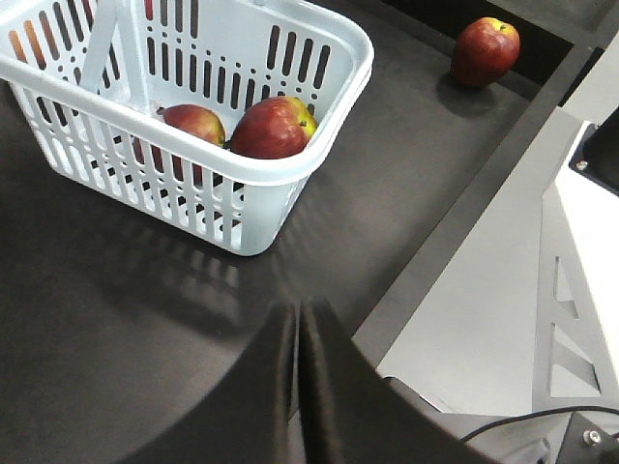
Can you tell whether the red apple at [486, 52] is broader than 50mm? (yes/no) Yes
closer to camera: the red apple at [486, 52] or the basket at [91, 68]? The basket
